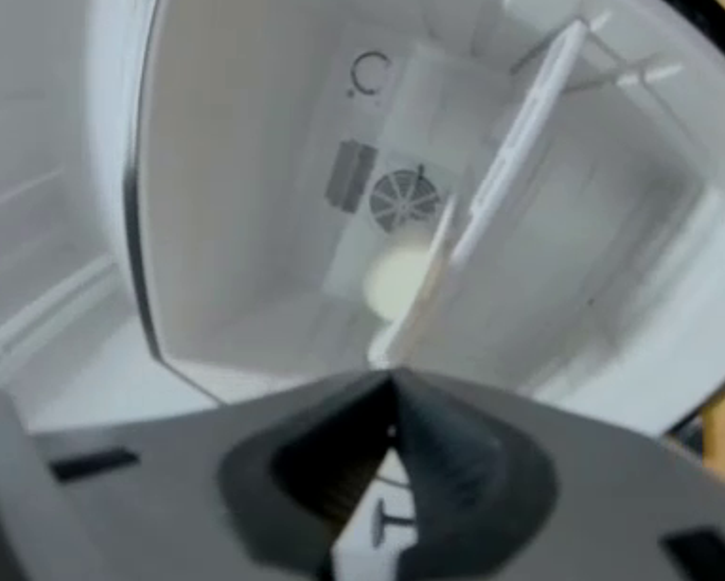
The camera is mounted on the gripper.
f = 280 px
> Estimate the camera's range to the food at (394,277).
19.8 centimetres
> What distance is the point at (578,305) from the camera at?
28.8 centimetres
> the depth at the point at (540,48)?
11.0 centimetres
